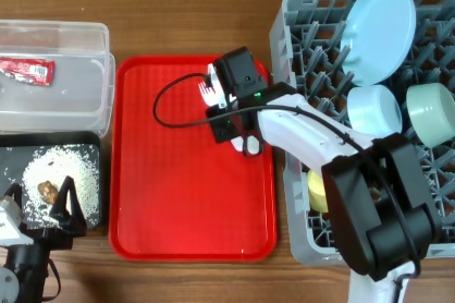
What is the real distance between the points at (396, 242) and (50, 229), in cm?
43.0
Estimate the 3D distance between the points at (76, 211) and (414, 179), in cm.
45.0
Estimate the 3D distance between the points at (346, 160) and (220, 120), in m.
0.376
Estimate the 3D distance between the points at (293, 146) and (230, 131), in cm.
25.2
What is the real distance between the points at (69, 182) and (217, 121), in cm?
28.2
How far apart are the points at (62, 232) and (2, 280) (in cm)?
13.9
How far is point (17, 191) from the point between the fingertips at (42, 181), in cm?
4.9
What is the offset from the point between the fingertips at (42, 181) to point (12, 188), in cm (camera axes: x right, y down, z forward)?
-4.8, 1.0, 0.6
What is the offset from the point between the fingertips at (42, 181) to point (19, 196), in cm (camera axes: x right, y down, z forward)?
-4.2, 2.4, 1.8
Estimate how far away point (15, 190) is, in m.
0.765
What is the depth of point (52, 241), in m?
0.690
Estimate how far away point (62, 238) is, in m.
0.708
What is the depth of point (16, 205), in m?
0.765
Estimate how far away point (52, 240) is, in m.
0.685
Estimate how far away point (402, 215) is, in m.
0.507
